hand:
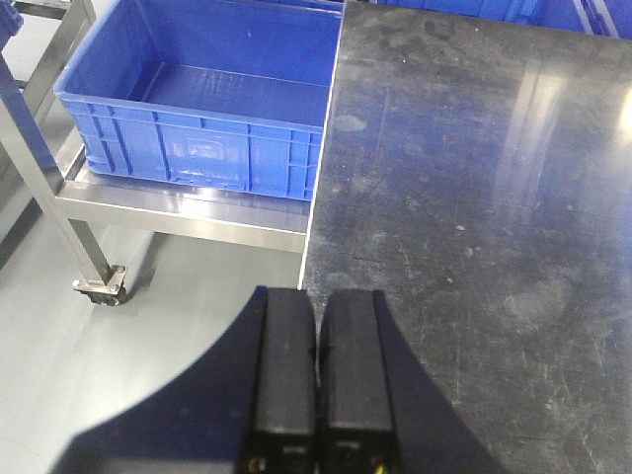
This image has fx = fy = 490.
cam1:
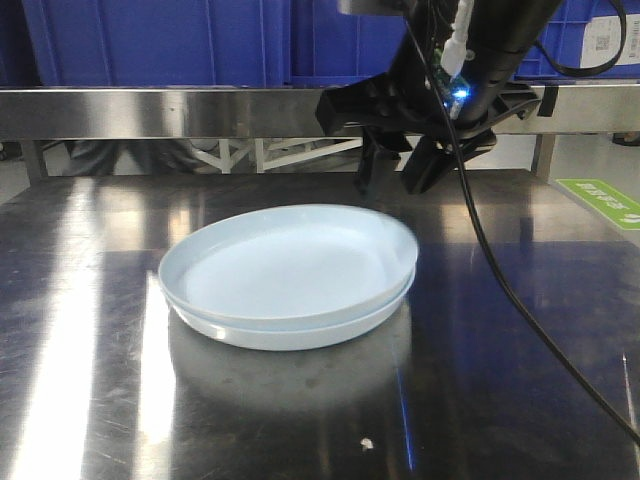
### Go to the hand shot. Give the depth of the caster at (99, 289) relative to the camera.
about 1016 millimetres

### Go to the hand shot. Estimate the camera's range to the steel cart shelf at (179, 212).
about 771 millimetres

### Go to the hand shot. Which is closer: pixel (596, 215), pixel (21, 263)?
pixel (596, 215)

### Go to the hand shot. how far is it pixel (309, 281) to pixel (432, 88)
about 203 millimetres

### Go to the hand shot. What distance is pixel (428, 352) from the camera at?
about 249 millimetres

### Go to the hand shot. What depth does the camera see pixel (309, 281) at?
about 271 millimetres

